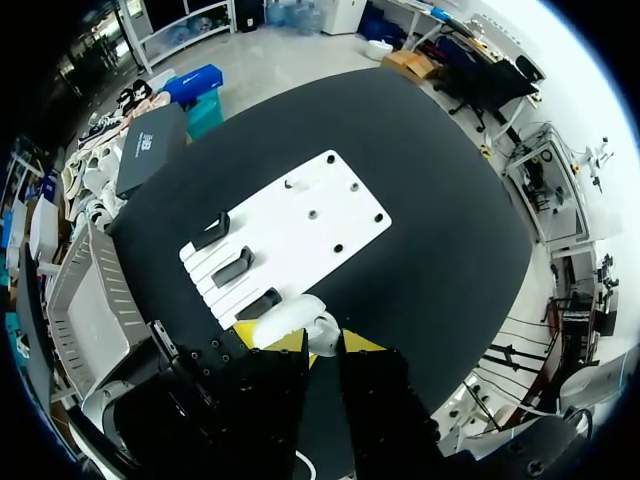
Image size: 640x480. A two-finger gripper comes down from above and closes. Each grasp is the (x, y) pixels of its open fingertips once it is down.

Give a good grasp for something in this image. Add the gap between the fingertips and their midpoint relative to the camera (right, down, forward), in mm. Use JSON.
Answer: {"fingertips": [[228, 257], [246, 282]], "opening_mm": 43, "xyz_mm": [-118, 25, 269]}

